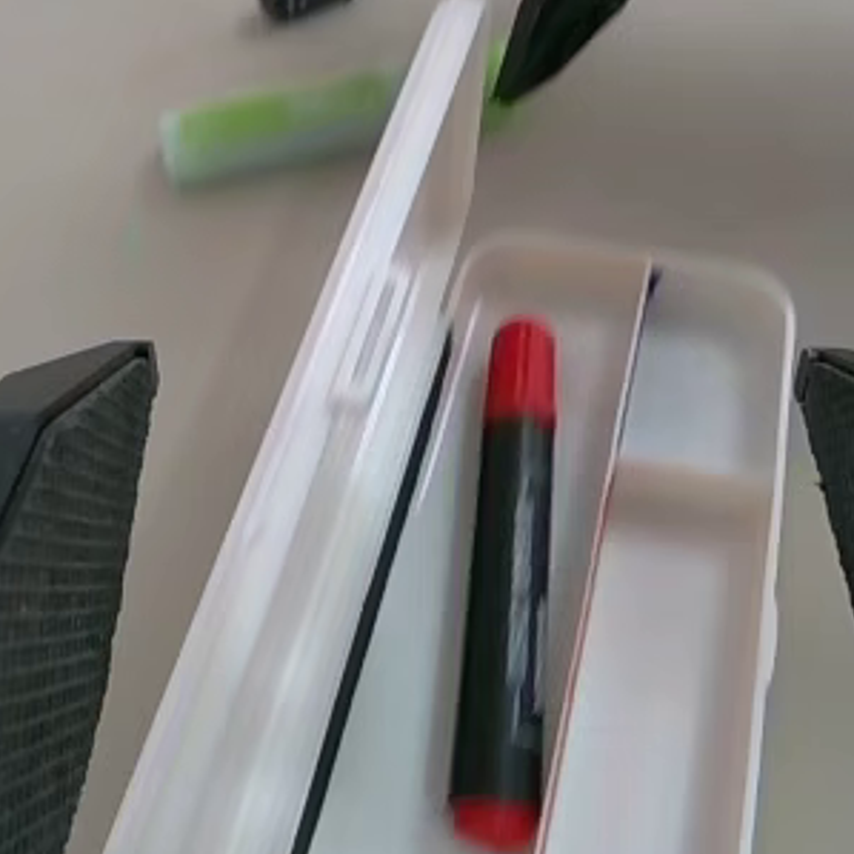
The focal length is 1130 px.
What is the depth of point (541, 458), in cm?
25.8
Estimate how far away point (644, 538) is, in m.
0.254
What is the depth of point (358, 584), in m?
0.249
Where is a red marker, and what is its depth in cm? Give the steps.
Location: (495, 624)
Opposite edges: (492, 849), (516, 318)
Size in the image = sqrt((516 - 492)**2 + (849 - 318)**2) = 532 px
Real size ~ 11.9 cm
Distance = focal length * real size / size in the image = 1130 * 11.9 / 532 = 25.3 cm
